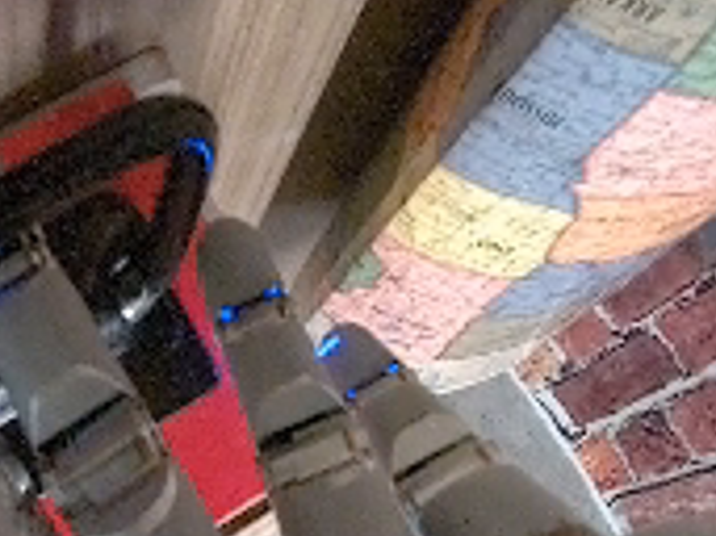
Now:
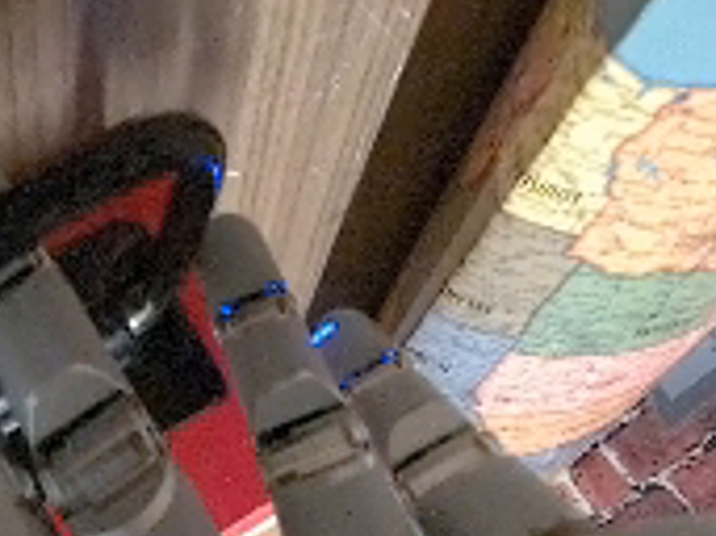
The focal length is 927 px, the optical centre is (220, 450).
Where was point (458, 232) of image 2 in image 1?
out of view
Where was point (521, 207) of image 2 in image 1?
out of view
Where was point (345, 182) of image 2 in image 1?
out of view
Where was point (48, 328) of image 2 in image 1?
moved
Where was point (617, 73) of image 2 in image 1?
out of view
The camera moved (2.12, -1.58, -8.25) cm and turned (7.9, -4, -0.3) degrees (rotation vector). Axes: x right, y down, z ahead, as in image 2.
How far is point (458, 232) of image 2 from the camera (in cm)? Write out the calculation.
Same point in image 1: out of view, so can't triangulate
Depth by eye: about 26.2 cm
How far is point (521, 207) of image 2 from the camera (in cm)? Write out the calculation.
Same point in image 1: out of view, so can't triangulate
Depth by eye: about 22.7 cm
